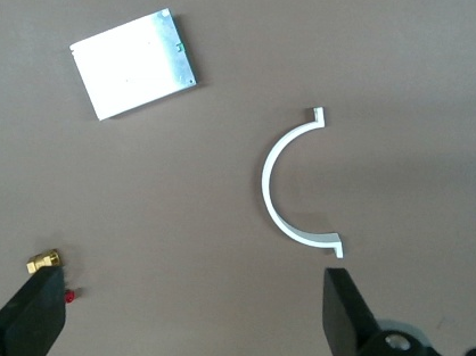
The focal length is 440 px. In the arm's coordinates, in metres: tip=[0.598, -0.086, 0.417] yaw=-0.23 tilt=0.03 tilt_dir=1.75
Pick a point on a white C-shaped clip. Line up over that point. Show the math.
White C-shaped clip: at (317, 240)
Where the gripper would land: (217, 151)
Offset right in the picture ~ 0.129 m
Offset up in the picture ~ -0.118 m
Picture right, in the arm's axes = (cos(yaw), sin(yaw)) = (cos(-0.23), sin(-0.23)) = (0.974, -0.228)
Picture up, in the arm's axes = (-sin(yaw), cos(yaw)) = (0.228, 0.974)
Move = offset right * picture right + offset up * picture up = 0.129 * (0.974, -0.228) + (-0.118) * (0.228, 0.974) = (0.099, -0.144) m
New position = tip + move = (0.598, -0.086) + (0.099, -0.144) = (0.697, -0.230) m
Length of the move = sqrt(0.099**2 + (-0.144)**2) = 0.175 m
Lined up to begin with (within 0.02 m)? 0.175 >= 0.02, so no
